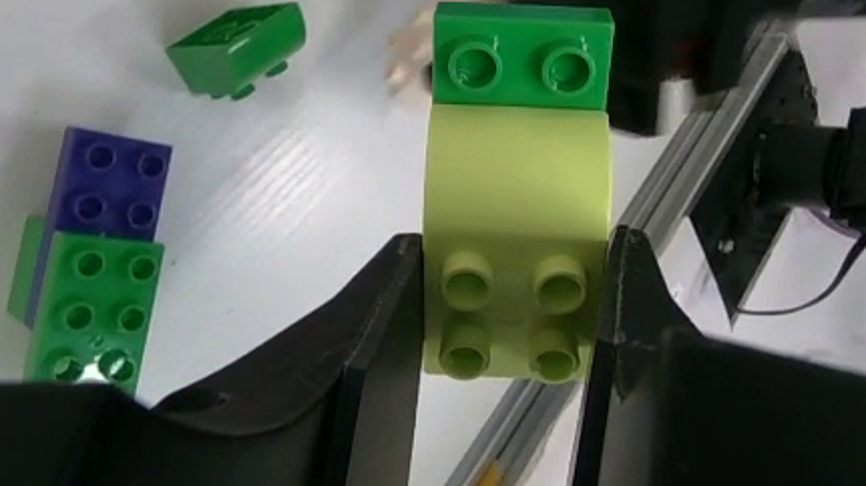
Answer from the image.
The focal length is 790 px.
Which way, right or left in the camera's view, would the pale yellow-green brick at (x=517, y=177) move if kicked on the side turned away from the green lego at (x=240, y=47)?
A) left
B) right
A
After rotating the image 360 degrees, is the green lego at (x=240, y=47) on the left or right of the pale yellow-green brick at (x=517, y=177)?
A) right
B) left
B
